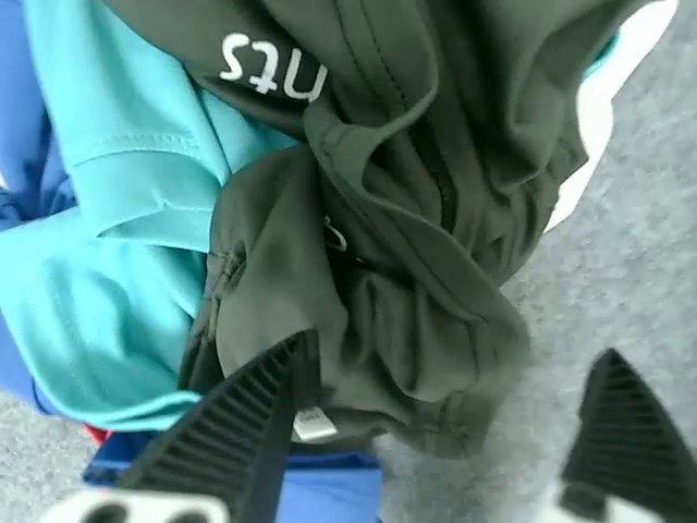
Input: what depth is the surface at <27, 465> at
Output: Approx. 0.256 metres
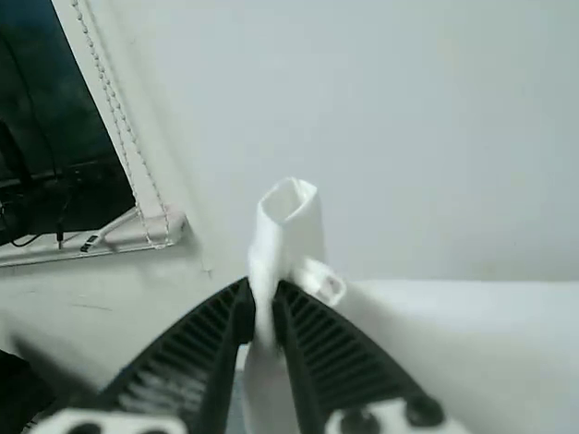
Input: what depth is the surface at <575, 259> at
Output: Approx. 0.448 metres
